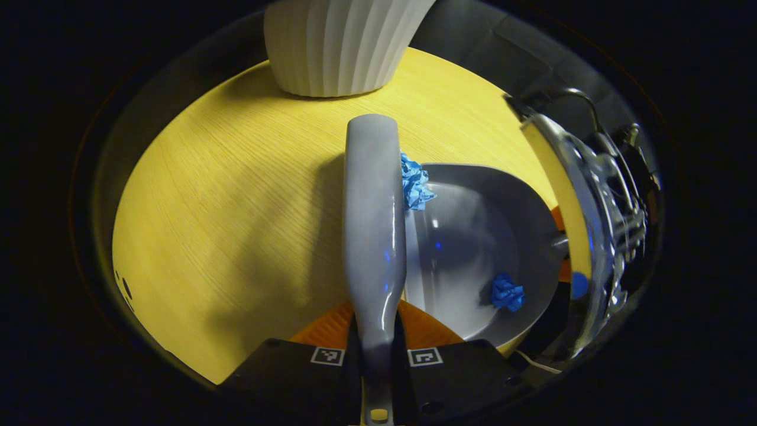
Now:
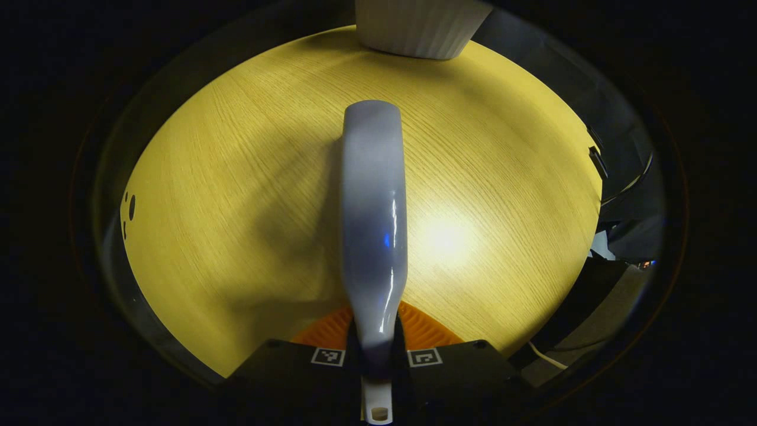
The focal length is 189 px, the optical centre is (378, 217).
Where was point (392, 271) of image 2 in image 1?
moved
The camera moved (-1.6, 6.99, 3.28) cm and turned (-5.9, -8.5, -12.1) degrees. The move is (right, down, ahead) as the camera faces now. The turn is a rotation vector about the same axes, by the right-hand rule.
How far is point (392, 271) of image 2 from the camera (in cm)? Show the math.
In image 1: it moved, so can't triangulate
Depth by eye ≈ 9.6 cm
